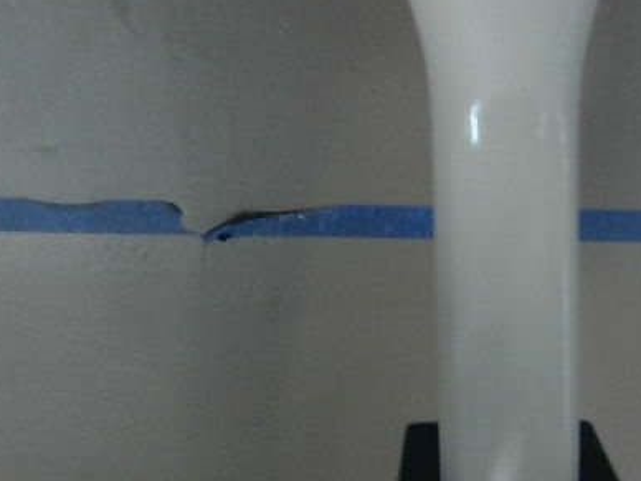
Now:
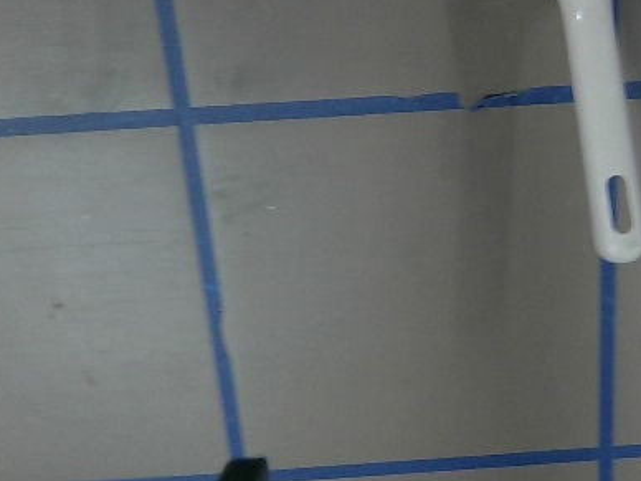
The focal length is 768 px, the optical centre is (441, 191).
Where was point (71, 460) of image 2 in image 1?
out of view
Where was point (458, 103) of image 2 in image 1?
[180, 225]
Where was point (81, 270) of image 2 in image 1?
out of view
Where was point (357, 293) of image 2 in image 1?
out of view
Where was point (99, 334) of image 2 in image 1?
out of view
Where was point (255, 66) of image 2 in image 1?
out of view
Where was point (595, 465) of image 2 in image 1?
out of view
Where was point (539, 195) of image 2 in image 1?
[349, 394]
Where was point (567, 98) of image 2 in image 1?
[410, 231]
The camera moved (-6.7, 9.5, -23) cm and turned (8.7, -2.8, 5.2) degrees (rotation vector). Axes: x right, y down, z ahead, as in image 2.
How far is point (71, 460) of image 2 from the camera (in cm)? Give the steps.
Match in image 1: out of view, so can't triangulate
Depth by eye: about 48.9 cm
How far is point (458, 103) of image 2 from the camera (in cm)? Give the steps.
Match in image 1: (180, 225)
Lens distortion: small
Corrected for the turn = (180, 225) rotated by (-8.7, 2.8, -5.2) degrees = (226, 364)
Parallax in y = 364 - 103 = 261 px
Pixels from centre = 364 - 191 = 173 px
Depth = (focal length * move down - pixels from centre * move ahead) / parallax = (768 * 9.5 - 173 * (-23)) / 261 = (7296 - (-3979)) / 261 = 11275 / 261 = 43.2 cm
